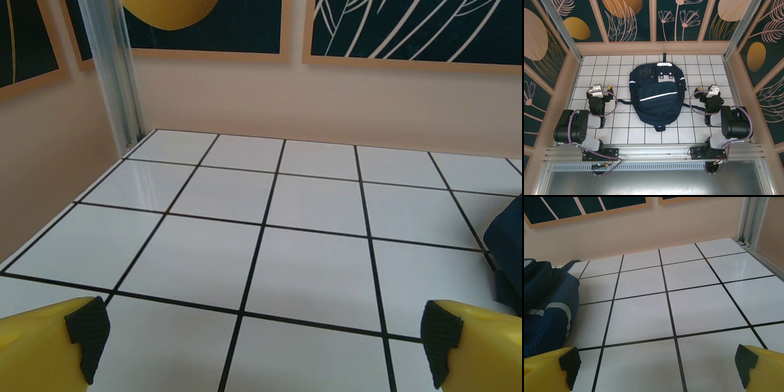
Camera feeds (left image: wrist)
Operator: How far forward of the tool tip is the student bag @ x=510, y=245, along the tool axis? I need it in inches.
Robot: 5.0
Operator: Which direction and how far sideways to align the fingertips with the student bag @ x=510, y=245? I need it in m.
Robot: right 0.183
